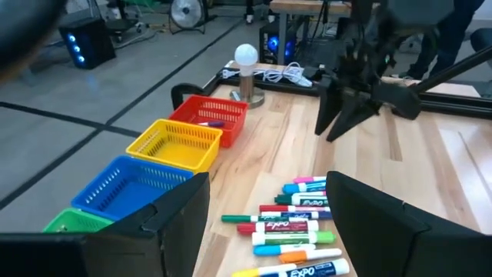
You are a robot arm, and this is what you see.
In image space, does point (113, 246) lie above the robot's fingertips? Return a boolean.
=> False
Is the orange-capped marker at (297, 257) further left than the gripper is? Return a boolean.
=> False
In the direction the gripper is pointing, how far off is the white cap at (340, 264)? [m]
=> 0.155
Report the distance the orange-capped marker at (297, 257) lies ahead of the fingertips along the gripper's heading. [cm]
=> 17.0
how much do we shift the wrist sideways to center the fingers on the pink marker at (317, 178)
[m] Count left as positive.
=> -0.115
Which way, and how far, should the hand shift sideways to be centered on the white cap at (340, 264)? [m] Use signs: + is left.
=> -0.112
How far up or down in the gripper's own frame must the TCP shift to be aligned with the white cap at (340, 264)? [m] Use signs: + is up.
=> -0.208
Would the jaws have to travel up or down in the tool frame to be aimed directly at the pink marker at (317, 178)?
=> down
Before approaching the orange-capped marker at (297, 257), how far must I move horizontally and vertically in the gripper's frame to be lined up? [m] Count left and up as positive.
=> (-0.059, -0.212)
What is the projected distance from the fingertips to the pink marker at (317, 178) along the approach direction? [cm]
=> 30.6
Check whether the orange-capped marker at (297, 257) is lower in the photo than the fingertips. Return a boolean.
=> True
